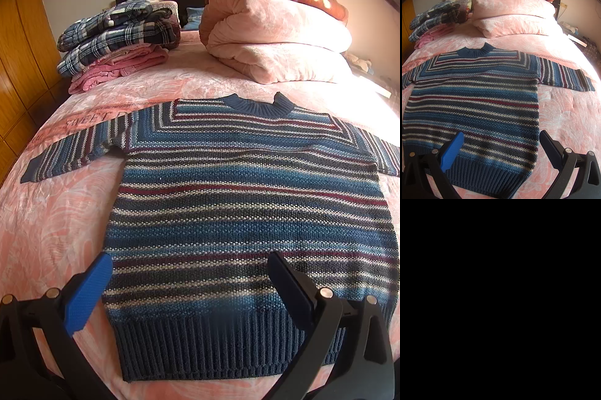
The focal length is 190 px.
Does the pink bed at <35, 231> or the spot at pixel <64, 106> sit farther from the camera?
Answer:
The spot at pixel <64, 106>
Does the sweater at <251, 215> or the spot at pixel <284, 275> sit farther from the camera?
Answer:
The sweater at <251, 215>
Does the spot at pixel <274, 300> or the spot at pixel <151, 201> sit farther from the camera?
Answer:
The spot at pixel <151, 201>
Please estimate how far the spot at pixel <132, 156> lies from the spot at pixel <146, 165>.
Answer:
Around 3.9 cm
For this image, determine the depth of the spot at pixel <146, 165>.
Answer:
Around 30.9 cm
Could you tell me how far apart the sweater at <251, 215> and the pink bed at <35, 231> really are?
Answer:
Around 38.4 cm
